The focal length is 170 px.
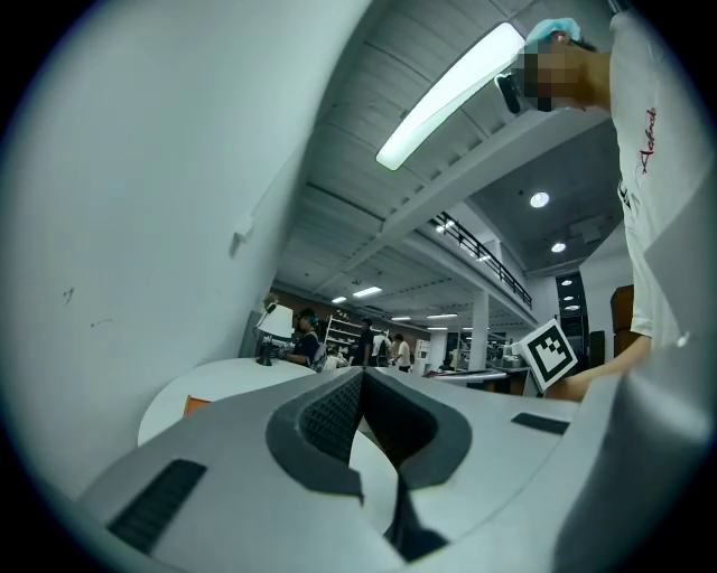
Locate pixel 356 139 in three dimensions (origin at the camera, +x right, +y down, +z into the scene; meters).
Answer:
(-0.036, -1.286, 1.213)

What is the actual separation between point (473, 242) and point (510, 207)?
1962 millimetres

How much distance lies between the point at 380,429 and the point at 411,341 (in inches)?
200.79

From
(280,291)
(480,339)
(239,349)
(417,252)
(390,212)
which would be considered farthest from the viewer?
(280,291)

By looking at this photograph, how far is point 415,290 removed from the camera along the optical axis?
13.191ft

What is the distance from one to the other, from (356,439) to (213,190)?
0.782 m

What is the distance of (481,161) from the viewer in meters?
0.939

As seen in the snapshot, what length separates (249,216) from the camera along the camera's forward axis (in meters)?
0.595

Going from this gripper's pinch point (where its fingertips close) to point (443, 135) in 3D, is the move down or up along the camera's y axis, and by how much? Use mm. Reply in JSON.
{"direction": "up", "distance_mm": 1261}

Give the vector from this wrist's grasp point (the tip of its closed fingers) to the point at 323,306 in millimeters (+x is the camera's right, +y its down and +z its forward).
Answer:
(-1146, 572, 4908)

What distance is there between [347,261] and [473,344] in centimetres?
304.0

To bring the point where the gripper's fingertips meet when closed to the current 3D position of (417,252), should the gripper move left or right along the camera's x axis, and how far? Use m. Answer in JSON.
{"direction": "right", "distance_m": 0.809}

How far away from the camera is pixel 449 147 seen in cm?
108.9

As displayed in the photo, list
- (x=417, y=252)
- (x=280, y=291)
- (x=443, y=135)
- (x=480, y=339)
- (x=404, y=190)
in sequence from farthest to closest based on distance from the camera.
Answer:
(x=280, y=291), (x=480, y=339), (x=417, y=252), (x=404, y=190), (x=443, y=135)

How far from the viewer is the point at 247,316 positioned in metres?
1.277

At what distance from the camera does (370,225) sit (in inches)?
85.13

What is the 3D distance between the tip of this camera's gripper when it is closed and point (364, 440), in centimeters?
48.2

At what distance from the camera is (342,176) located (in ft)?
5.412

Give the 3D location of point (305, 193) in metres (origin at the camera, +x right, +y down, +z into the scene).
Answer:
(-0.664, -1.108, 1.824)

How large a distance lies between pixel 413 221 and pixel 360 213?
720 millimetres

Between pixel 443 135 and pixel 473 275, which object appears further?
pixel 473 275

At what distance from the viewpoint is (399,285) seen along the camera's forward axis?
418.2cm

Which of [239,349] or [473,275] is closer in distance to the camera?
[239,349]

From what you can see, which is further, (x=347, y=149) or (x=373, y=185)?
(x=373, y=185)

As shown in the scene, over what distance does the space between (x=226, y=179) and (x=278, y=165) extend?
1.447ft

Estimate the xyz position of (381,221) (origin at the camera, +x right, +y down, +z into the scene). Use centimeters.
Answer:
(28.1, -88.6, 222.6)

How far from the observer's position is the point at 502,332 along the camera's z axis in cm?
450.6
